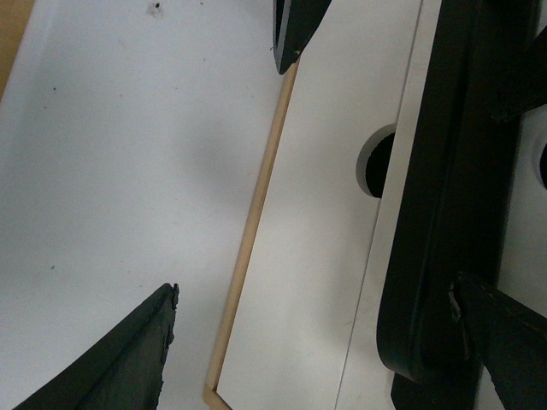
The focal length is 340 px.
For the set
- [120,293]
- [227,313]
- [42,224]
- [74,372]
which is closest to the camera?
[74,372]

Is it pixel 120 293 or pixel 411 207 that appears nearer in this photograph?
pixel 411 207

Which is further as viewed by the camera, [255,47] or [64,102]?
[255,47]

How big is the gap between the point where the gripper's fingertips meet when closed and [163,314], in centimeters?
3.9

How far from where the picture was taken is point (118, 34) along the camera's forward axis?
0.215 meters

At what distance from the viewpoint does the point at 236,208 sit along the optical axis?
10.67 inches

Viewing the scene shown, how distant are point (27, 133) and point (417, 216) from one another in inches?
8.16

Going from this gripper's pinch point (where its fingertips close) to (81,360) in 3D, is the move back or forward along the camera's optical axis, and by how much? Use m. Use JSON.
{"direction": "back", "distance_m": 0.031}

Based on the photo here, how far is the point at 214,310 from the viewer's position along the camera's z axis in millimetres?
261

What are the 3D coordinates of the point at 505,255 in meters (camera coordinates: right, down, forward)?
(0.074, 0.015, 0.107)

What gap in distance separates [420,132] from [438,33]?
0.036 meters

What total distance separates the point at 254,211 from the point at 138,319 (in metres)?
0.197

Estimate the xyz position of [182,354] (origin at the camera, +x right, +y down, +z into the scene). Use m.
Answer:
(-0.067, 0.106, 0.247)

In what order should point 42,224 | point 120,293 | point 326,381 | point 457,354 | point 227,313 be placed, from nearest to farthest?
point 457,354
point 326,381
point 42,224
point 120,293
point 227,313

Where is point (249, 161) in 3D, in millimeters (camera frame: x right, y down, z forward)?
(-20, -39, 277)

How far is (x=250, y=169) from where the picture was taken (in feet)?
0.912

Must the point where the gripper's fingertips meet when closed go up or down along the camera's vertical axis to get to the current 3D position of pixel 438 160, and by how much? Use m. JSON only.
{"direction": "up", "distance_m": 0.037}

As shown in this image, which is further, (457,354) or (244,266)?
(244,266)

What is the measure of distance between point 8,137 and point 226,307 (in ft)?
0.584

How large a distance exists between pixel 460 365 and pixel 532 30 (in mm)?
113

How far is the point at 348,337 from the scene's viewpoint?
166 mm

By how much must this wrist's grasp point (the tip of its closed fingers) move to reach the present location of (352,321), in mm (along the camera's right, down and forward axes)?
(31, 33, 66)

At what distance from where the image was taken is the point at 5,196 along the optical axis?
18.5 cm

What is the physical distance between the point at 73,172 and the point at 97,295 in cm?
7.7

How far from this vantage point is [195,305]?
0.827ft

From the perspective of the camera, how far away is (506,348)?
8.0 cm

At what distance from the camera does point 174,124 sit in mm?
239
